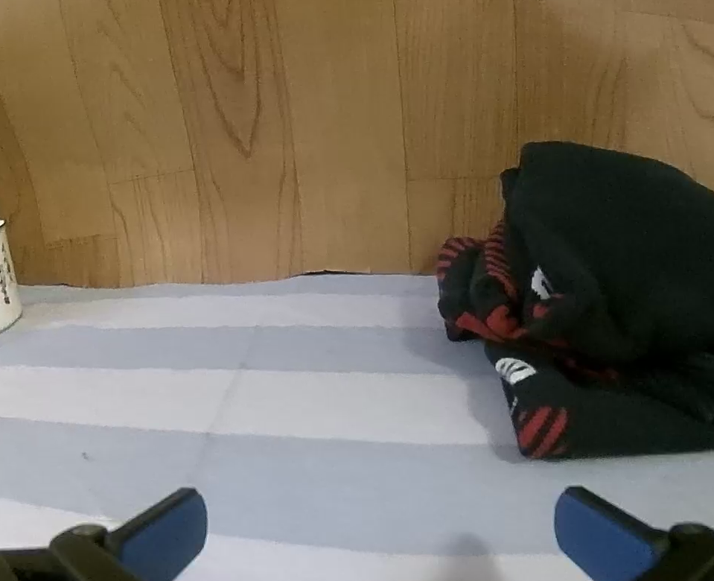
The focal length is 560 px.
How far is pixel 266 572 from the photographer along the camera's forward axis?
0.571ft

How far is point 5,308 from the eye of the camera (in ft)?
1.34

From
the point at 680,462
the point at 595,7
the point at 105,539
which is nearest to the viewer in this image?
the point at 105,539

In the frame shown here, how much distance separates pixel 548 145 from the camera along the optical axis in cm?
32.0

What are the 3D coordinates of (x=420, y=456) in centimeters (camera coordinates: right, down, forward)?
(2.7, 7.1, 22.9)

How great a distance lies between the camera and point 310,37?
395 millimetres

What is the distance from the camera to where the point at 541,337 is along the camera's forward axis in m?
0.25

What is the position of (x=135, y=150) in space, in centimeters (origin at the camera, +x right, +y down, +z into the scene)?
(-19.2, -12.6, 44.7)

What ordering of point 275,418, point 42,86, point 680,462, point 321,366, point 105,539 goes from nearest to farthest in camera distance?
point 105,539 → point 680,462 → point 275,418 → point 321,366 → point 42,86

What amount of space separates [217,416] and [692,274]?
0.790ft

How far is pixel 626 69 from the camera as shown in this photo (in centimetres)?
36.8

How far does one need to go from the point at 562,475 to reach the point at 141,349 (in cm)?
27.0

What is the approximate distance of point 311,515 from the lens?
0.659 feet

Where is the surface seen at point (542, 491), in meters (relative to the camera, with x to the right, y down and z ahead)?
(0.074, 0.079, 0.202)

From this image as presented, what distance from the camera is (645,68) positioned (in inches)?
14.37

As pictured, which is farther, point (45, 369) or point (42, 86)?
point (42, 86)

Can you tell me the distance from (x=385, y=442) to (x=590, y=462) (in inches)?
3.61

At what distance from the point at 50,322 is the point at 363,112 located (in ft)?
1.00

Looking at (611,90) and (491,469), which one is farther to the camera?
(611,90)

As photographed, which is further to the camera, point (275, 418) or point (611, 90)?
point (611, 90)

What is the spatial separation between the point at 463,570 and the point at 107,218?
1.437 ft

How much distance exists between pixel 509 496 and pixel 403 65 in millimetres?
320

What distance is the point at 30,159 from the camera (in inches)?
17.99
